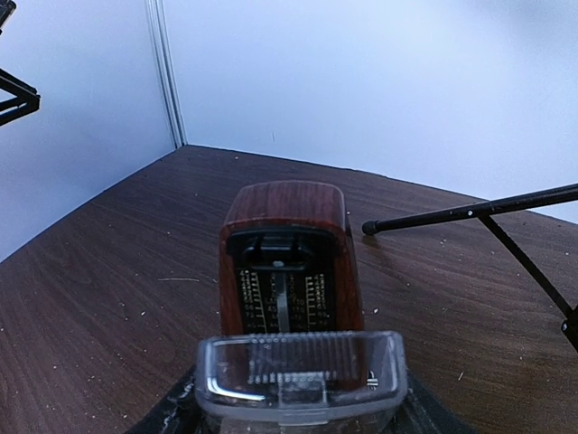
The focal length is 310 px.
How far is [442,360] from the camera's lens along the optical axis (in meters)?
0.234

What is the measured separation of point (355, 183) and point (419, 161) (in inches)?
4.66

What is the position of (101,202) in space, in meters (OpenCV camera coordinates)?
(-0.385, -0.024, 0.534)

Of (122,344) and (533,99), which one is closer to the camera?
(122,344)

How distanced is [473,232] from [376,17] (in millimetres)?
359

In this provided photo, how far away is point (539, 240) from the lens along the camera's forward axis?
34.6 centimetres

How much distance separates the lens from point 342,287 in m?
0.091

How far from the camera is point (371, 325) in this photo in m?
0.278

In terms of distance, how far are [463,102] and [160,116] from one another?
2.285 ft

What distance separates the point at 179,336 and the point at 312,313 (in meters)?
0.240

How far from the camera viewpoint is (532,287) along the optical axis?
28.2cm

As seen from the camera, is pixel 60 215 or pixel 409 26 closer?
pixel 409 26

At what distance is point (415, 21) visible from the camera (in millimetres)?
379

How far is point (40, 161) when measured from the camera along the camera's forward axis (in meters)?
0.472

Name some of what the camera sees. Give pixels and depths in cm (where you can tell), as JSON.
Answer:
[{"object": "clear plastic cover", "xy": [299, 375]}, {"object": "metronome", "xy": [287, 253], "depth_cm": 8.7}]

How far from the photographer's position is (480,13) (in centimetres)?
32.1

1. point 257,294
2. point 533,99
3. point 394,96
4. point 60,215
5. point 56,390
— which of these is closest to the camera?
point 257,294

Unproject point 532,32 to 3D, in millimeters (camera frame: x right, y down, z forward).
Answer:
(341, -260, 290)
